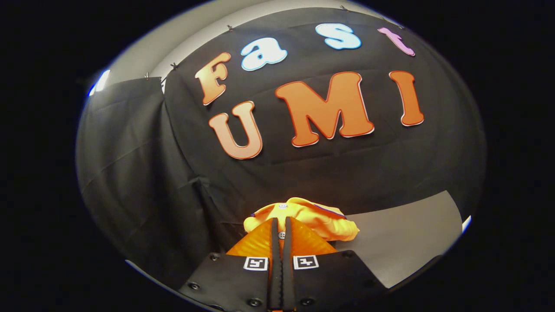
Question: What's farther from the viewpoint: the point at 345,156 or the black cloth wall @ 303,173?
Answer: The black cloth wall @ 303,173.

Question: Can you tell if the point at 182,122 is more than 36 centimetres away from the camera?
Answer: Yes.

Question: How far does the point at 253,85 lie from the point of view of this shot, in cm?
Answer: Roughly 57.7 centimetres.

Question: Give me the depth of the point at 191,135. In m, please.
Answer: Roughly 0.800 metres.

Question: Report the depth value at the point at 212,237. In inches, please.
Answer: Roughly 32.7 inches.

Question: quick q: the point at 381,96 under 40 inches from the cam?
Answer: Yes.

